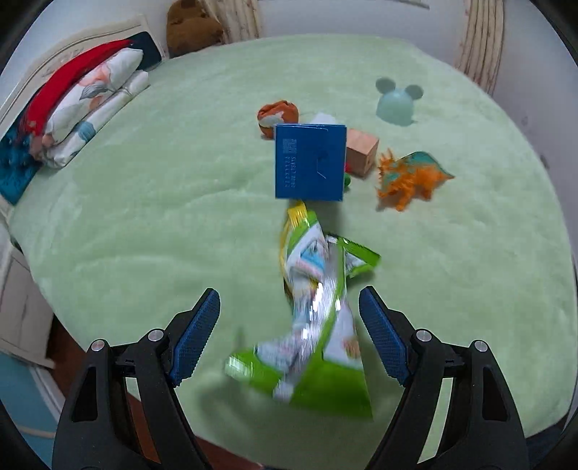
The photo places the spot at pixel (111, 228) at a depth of 23.4 centimeters.
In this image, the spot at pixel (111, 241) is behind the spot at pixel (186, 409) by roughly 9.6 centimeters.
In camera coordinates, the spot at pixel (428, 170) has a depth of 18.2 centimeters.
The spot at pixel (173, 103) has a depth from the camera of 48.7 centimeters.
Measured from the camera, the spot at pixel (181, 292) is 17.4 centimeters away.
